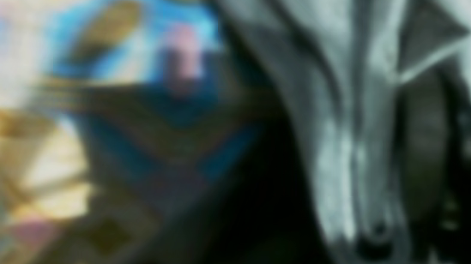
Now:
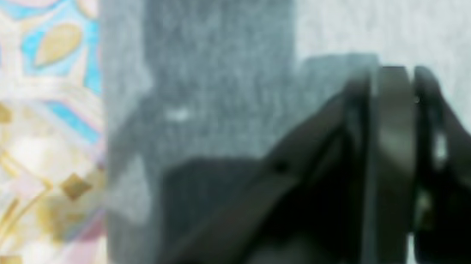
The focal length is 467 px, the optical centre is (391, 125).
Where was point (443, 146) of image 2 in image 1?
on the gripper
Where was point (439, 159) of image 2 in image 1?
on the gripper
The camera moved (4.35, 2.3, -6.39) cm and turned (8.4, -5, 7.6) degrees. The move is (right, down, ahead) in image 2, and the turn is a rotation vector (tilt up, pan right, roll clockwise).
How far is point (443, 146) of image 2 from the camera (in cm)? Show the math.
Same point in image 1: it moves with the camera, so can't triangulate
Estimated depth ~ 9.3 cm
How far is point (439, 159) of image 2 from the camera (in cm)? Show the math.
Same point in image 1: it moves with the camera, so can't triangulate
Estimated depth ~ 9.1 cm
